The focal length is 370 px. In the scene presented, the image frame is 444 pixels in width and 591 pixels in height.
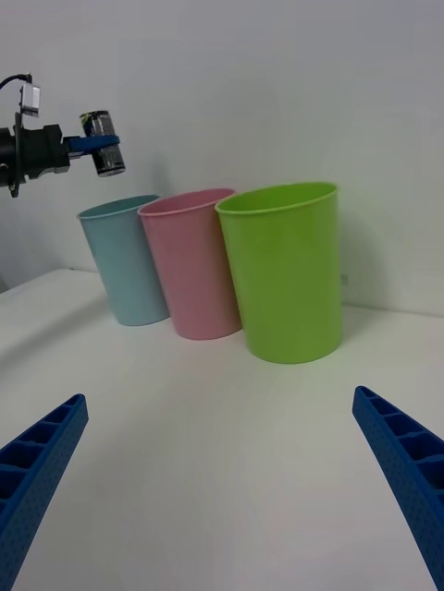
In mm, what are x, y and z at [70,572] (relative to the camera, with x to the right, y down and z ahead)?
(-129, 241, 315)

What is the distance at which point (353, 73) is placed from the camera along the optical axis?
0.431 metres

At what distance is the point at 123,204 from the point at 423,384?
0.592 metres

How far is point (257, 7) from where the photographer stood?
0.460 metres

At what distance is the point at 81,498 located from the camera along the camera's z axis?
375mm

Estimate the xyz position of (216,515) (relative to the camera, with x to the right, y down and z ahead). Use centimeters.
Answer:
(-0.1, 20.0, 33.1)

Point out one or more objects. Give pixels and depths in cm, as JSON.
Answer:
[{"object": "light blue bin", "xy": [124, 262], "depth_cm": 62.7}, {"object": "held can", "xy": [108, 160], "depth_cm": 56.4}]

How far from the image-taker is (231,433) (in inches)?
16.24

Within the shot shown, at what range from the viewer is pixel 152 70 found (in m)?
0.605

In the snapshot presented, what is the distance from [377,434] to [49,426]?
11.7 cm

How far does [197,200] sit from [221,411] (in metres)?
0.368

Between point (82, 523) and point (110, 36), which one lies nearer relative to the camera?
point (82, 523)

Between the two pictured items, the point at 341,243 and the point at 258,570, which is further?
the point at 341,243

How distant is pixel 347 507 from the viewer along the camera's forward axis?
314 millimetres

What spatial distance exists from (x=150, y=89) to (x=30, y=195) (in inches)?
24.02

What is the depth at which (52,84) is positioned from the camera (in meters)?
0.770

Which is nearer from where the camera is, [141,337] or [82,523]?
[82,523]

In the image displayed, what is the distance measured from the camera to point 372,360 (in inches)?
18.58
